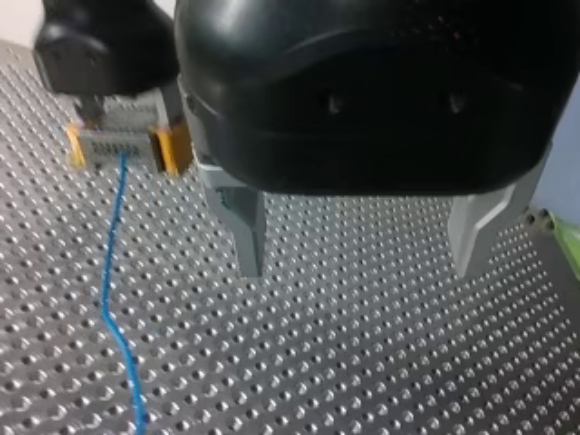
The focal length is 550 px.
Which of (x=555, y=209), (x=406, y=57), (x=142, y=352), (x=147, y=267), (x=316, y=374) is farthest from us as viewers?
(x=555, y=209)

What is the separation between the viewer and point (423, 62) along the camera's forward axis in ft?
0.25

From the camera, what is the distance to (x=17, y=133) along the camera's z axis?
542 millimetres

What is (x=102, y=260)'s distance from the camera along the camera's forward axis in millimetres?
432

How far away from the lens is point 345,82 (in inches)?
3.05

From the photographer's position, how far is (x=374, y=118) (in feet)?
0.27

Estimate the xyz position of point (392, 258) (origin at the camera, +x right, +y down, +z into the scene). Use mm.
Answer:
(104, 41, 554)

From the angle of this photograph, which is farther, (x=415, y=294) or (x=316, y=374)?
(x=415, y=294)

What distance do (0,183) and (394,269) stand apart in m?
0.36

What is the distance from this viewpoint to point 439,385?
422 mm

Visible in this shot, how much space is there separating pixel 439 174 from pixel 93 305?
350 millimetres

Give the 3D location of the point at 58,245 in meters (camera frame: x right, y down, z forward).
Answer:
(-0.178, 0.022, 0.437)

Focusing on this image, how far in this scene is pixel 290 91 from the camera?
3.13 inches

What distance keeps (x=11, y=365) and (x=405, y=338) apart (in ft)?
0.95

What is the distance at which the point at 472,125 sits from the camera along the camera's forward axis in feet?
0.27

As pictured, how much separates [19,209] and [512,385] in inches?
16.80

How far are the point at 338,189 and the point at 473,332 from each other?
44.1 centimetres

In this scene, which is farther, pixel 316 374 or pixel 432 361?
pixel 432 361

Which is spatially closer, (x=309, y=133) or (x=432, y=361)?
(x=309, y=133)

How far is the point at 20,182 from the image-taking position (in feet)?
1.59

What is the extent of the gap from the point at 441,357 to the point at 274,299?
0.481 feet

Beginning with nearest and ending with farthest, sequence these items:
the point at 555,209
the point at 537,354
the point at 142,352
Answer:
the point at 142,352
the point at 537,354
the point at 555,209

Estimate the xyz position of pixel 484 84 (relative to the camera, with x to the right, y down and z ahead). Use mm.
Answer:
(28, -19, 78)
